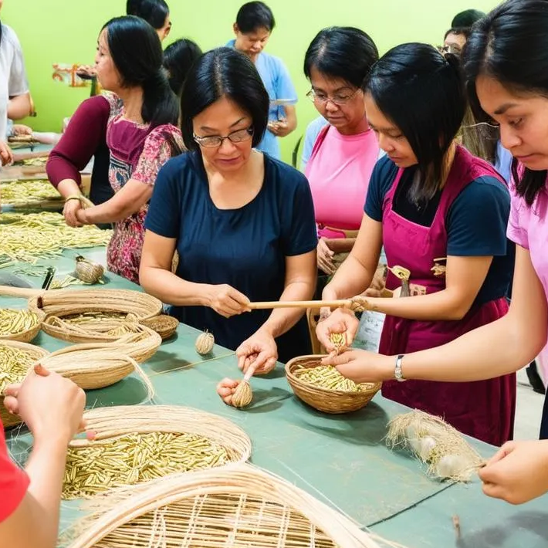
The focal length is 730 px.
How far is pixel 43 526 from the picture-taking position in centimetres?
111

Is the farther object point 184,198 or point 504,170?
point 504,170

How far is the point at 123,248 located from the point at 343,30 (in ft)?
4.28

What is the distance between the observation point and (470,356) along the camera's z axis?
1765mm

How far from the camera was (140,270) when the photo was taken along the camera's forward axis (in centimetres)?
259

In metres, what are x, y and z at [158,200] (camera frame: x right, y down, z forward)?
(-0.40, -0.26, 2.55)

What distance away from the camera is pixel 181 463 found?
63.4 inches

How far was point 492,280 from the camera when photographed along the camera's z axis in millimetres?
2283

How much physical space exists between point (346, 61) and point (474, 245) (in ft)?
3.12

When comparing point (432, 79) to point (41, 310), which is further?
point (41, 310)

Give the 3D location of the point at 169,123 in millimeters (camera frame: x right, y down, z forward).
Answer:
(-453, -651, 3141)

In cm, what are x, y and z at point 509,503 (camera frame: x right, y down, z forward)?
(46, 45, 147)

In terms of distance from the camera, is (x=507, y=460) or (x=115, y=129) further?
(x=115, y=129)

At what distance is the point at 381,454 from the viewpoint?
5.57 feet

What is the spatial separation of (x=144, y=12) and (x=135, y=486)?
12.0 ft

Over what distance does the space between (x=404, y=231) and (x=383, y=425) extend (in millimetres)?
705

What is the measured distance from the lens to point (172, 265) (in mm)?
2672

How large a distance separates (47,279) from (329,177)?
4.16ft

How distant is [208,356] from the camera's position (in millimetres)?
2256

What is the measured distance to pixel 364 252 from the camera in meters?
2.52

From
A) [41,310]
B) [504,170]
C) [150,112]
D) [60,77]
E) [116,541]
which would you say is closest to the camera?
[116,541]

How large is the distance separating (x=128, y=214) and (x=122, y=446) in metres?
1.59

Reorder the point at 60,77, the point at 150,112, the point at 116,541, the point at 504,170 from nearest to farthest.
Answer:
1. the point at 116,541
2. the point at 150,112
3. the point at 504,170
4. the point at 60,77
